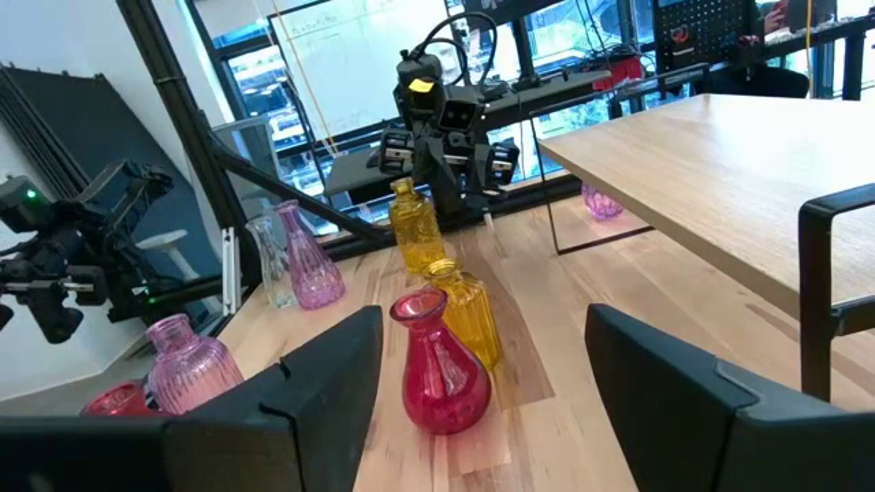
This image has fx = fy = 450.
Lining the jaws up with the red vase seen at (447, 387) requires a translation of 1.0 cm to the left and 14.7 cm down.
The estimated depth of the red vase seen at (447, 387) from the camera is 31.4 cm.
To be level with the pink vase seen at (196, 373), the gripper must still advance 18.7 cm.
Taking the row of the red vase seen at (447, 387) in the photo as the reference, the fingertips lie above it.
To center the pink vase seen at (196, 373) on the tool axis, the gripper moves 20.3 cm to the left and 15.3 cm down.
